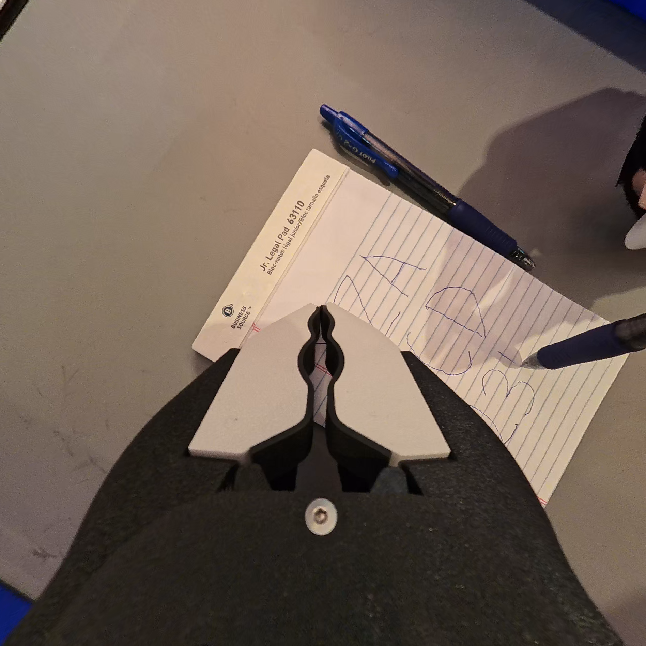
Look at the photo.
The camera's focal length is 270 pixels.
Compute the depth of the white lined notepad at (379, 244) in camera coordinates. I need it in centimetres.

I'd estimate 15.1 centimetres.

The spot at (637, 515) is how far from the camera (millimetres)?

Roughly 146 millimetres.

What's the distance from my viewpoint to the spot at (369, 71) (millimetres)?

Close to 156 millimetres.

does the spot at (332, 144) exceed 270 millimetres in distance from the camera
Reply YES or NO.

NO

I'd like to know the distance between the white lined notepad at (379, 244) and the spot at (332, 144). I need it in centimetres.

I'd say 6.3 centimetres.

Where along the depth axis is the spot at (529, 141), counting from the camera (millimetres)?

Estimated at 155 millimetres.

